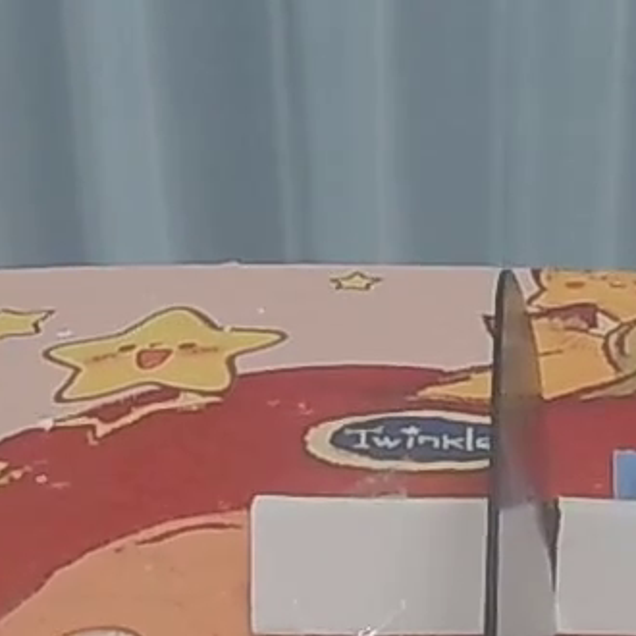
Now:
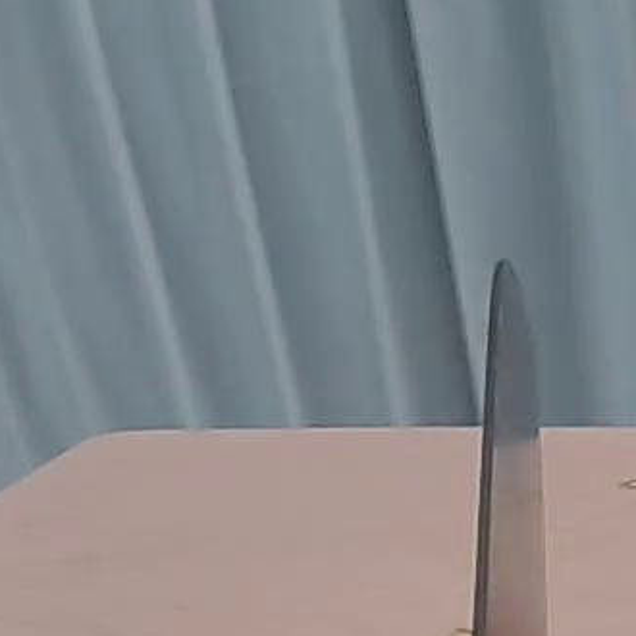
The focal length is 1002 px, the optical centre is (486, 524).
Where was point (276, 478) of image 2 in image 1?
out of view
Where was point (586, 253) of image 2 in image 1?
[79, 113]
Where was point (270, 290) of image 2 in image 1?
out of view
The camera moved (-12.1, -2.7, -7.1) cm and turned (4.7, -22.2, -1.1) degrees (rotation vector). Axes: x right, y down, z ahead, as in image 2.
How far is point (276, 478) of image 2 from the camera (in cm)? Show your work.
In image 1: out of view, so can't triangulate
Estimated depth ≈ 57.3 cm
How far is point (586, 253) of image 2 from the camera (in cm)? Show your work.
In image 1: (79, 113)
Lens distortion: too large to triangulate
Estimated depth ≈ 102.4 cm
